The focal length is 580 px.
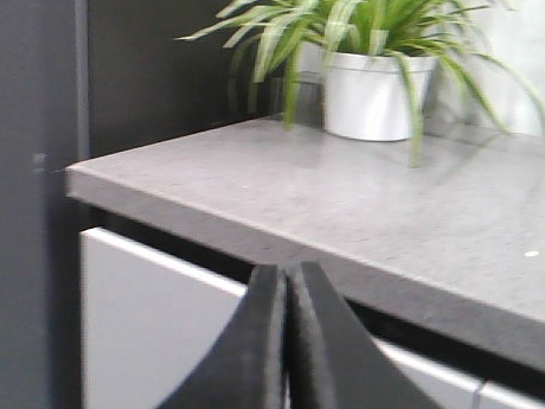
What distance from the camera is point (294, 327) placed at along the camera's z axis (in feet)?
0.316

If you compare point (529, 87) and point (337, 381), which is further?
point (529, 87)

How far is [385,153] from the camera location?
815 millimetres

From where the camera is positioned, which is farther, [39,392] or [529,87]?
[529,87]

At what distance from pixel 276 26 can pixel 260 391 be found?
2.166 ft

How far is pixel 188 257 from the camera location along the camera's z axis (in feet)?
2.045

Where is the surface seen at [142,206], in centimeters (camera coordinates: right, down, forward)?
(-14.0, 0.3, 63.0)

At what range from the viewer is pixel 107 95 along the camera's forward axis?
77.6 centimetres

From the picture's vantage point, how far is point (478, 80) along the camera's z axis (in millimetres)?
1015

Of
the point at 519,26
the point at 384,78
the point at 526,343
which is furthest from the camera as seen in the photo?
the point at 519,26

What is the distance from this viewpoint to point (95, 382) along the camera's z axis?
0.734 m

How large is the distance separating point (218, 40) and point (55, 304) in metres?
0.469

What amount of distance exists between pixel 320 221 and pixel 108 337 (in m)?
0.308

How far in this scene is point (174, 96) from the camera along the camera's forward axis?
88.6 cm

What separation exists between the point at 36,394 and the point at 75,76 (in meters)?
0.447

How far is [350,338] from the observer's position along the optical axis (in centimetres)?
8.9

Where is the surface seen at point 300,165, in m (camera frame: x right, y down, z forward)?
(0.035, -0.050, 0.741)

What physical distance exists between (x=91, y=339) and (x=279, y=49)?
0.439 metres

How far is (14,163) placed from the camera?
0.752 metres

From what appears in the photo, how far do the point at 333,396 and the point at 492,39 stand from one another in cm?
102.5

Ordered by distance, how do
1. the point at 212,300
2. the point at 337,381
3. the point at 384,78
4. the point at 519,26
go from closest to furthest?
the point at 337,381 → the point at 212,300 → the point at 384,78 → the point at 519,26

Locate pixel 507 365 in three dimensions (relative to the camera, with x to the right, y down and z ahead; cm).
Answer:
(17.2, 11.7, 45.2)

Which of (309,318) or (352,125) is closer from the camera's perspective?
(309,318)
